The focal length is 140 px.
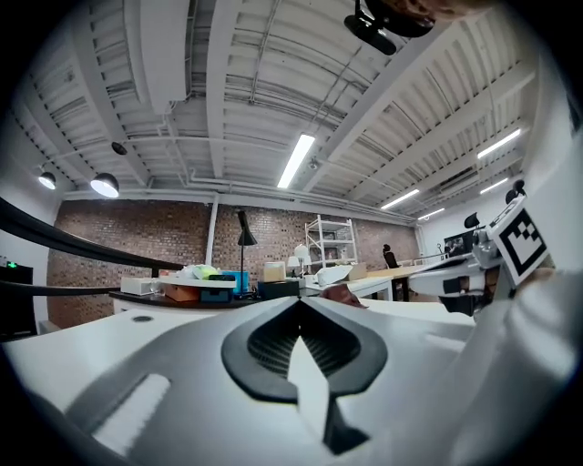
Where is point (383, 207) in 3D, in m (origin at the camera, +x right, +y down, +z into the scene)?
(2.776, -0.732, 3.925)

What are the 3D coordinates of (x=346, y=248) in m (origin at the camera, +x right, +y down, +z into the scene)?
(1.160, 0.427, 3.004)

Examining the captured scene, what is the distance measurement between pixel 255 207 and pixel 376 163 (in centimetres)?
291.9

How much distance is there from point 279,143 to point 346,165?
4.876 feet

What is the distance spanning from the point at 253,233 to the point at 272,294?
2380 mm

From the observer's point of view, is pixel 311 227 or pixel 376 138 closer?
pixel 376 138

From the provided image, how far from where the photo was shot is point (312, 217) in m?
3.59

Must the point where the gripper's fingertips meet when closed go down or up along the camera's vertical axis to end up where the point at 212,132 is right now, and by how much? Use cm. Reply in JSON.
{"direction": "up", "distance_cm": 145.3}

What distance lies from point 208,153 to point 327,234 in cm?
321.8

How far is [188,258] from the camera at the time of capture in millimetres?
2280

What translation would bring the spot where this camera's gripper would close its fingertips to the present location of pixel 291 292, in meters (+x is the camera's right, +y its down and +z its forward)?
(-0.031, 0.286, 0.599)

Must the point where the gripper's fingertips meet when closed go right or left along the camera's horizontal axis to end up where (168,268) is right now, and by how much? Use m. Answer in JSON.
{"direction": "left", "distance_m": 1.318}

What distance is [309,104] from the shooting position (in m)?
1.54

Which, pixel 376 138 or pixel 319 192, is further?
pixel 319 192

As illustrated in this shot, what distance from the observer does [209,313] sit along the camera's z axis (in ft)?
1.66

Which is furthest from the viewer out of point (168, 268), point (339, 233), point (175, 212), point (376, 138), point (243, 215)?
point (339, 233)

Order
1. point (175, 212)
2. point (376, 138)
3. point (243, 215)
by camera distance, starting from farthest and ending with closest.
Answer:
point (175, 212)
point (376, 138)
point (243, 215)

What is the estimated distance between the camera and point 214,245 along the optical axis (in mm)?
2538

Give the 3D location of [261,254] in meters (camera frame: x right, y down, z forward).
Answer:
(-0.699, 0.511, 2.826)

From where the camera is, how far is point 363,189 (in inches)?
132.25

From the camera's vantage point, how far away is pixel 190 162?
2.22 metres

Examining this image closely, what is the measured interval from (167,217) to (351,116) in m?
3.86

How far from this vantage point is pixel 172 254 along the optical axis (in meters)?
2.18

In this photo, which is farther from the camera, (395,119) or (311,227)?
(311,227)

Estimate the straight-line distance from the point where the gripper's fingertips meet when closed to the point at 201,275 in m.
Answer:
0.73

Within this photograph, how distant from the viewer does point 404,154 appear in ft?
7.32

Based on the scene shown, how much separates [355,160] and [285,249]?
2.45 meters
